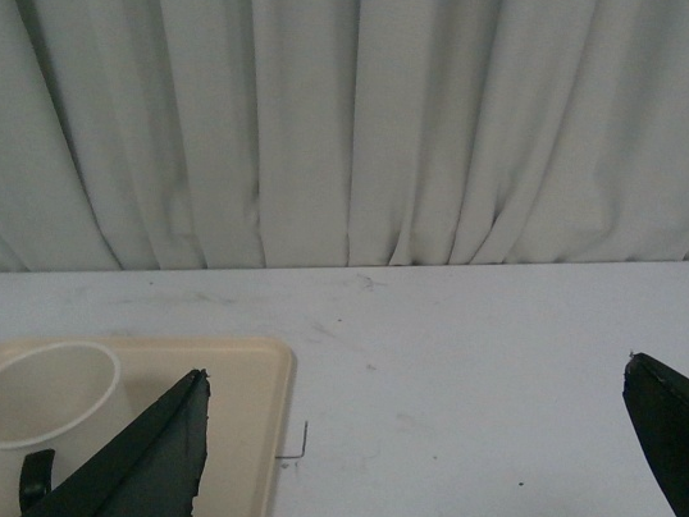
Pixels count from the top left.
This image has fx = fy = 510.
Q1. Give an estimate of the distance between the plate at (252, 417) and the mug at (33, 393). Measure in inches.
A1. It comes to 6.6 in.

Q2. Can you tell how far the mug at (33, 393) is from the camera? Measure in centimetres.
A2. The mug at (33, 393) sits about 38.3 cm away.

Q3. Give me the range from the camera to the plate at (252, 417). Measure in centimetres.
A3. Close to 43.5 cm.

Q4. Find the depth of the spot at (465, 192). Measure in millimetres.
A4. The spot at (465, 192) sits about 565 mm away.

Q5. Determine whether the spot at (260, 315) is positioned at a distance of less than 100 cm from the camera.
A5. Yes

